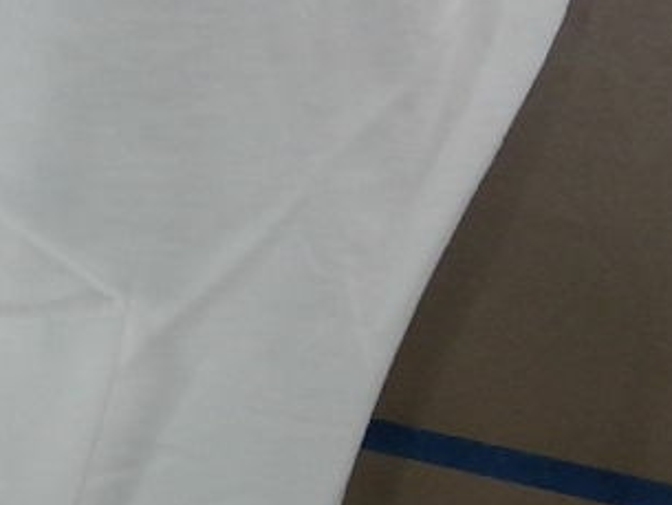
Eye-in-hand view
Input: So how far away from us is the spot at (272,226) in this picture?
Options: 52.5 centimeters | 131.0 centimeters | 33.2 centimeters | 82.9 centimeters
Output: 33.2 centimeters
Input: Depth estimate for the spot at (366,488), please.
Options: 18.8 centimeters | 31.8 centimeters
Output: 31.8 centimeters
Input: how far is the spot at (576,102) from the spot at (34,137) in real life
Options: 5.3 centimeters | 18.1 centimeters | 33.6 centimeters | 9.8 centimeters
Output: 18.1 centimeters
Input: What's the range from the camera to the spot at (232,497)?
Options: 31.6 centimeters | 45.8 centimeters | 21.8 centimeters | 15.0 centimeters
Output: 31.6 centimeters
Input: What is the distance between the spot at (366,488) and the spot at (607,380), measured point to point?
Options: 8.2 centimeters | 4.0 centimeters
Output: 8.2 centimeters
